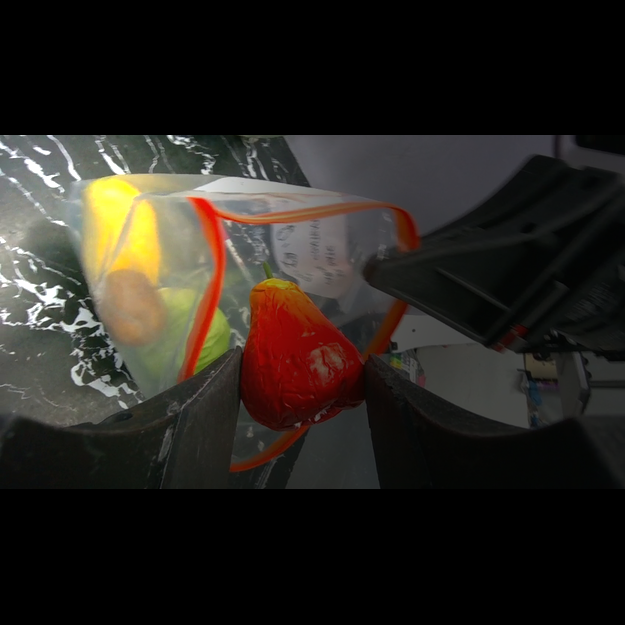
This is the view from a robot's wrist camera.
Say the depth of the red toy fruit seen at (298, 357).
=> 12.4cm.
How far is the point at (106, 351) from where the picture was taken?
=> 32.2cm.
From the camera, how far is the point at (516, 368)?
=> 247.7cm.
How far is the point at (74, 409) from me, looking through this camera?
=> 29.3cm.
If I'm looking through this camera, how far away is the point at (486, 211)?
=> 18.0cm.
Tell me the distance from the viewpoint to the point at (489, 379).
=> 250.5cm.
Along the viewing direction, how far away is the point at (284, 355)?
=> 12.5cm.
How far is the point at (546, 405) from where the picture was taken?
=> 223.9cm.
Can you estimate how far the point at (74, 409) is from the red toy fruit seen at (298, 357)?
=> 28.2cm.
